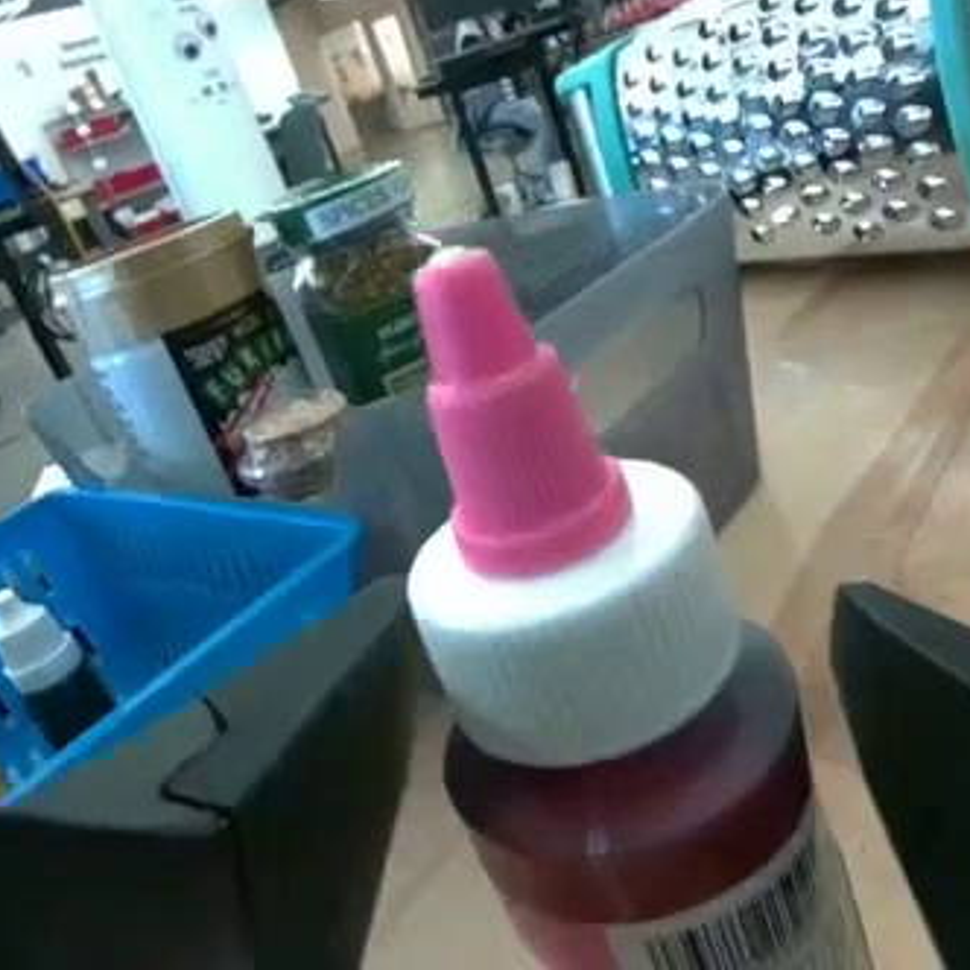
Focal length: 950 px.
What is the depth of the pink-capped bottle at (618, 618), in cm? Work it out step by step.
Physical span ≈ 2.5 cm
Endpoints: (436, 667), (724, 590)
Span in pixels = √((724 - 436)² + (667 - 590)²) = 298 px
Depth = focal length × physical span / span in pixels = 950 × 2.5 / 298 = 8.0 cm
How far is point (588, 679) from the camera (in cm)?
7.4
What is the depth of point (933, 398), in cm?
28.5
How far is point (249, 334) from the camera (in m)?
0.279
